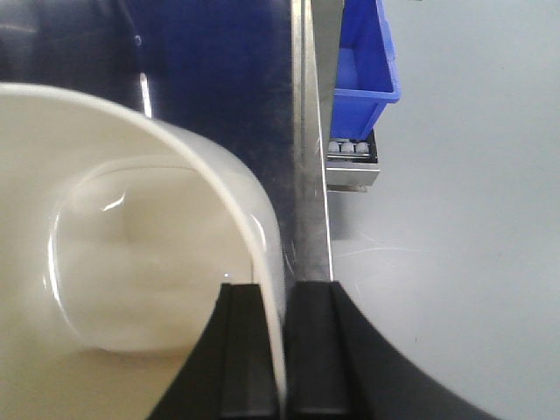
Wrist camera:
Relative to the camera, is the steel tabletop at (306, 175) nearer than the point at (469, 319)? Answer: yes
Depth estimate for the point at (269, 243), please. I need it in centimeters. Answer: 12.1
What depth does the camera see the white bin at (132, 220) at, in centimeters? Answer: 18.3
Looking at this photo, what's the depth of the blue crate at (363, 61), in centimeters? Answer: 114.7
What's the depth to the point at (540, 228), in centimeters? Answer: 118.2
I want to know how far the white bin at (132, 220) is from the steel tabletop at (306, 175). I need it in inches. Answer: 5.9
